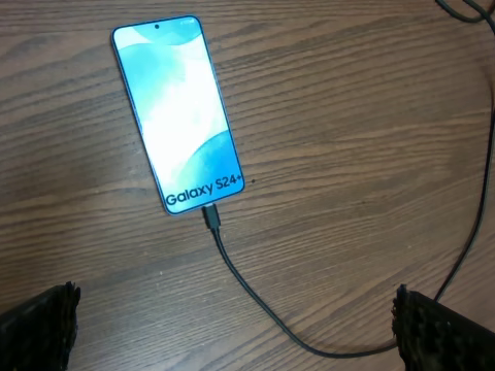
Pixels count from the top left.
physical length of the phone: 6.2 inches
the phone real width: 3.0 inches
